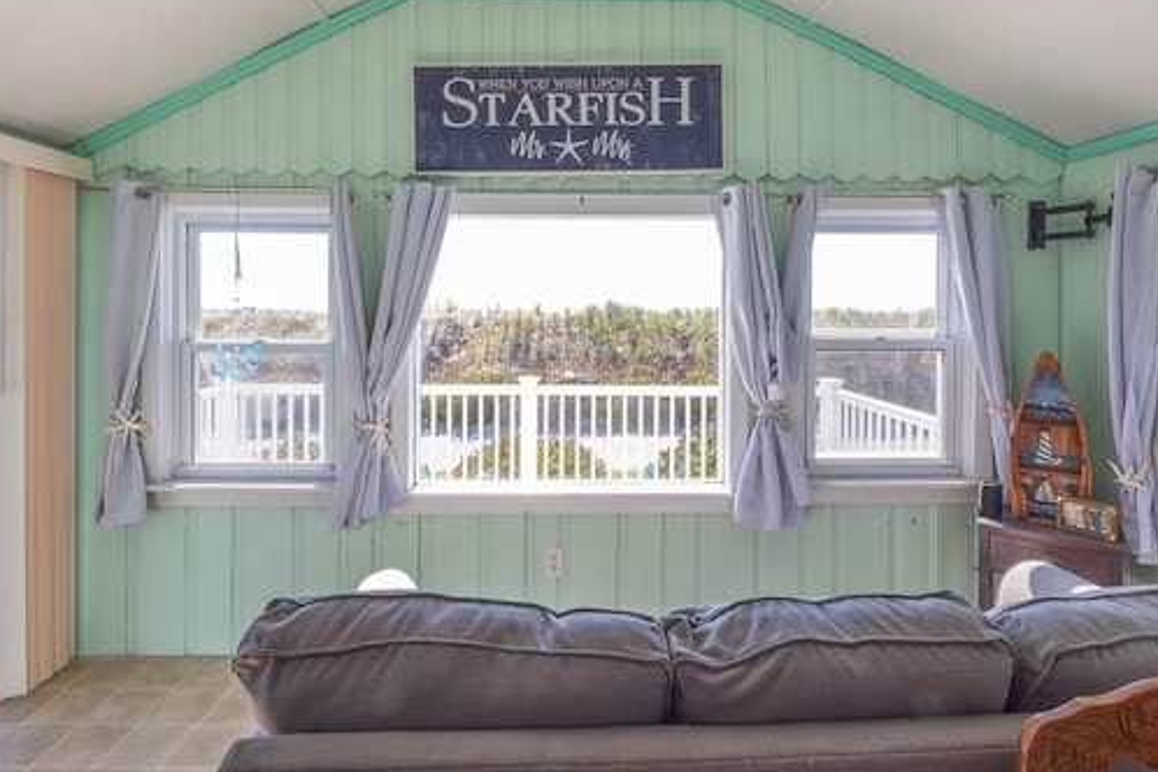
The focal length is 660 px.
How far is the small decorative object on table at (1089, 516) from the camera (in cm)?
253.3
